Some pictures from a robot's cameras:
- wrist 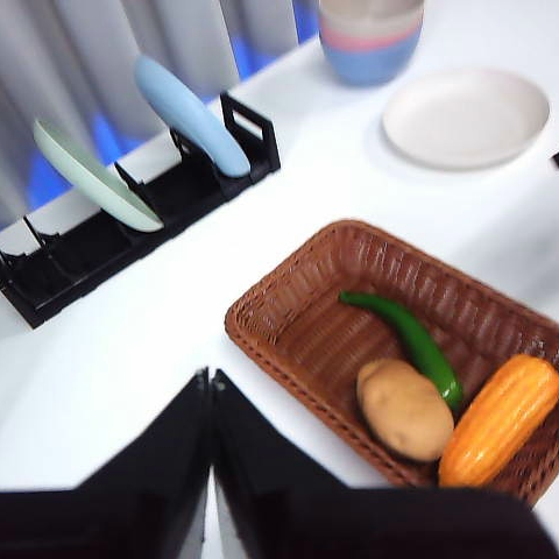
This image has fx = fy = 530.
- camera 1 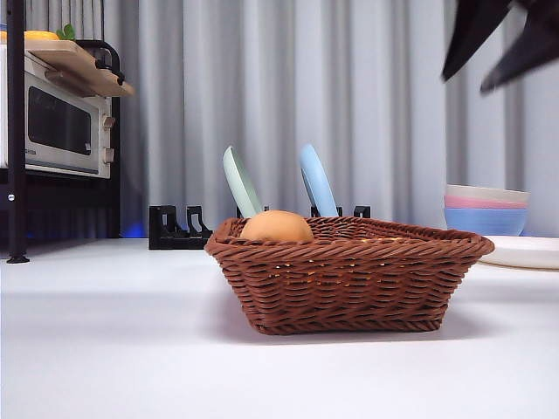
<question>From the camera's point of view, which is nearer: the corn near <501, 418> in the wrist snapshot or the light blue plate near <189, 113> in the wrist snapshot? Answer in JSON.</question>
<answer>{"result": "corn"}</answer>
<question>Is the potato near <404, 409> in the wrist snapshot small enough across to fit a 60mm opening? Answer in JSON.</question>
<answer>{"result": false}</answer>
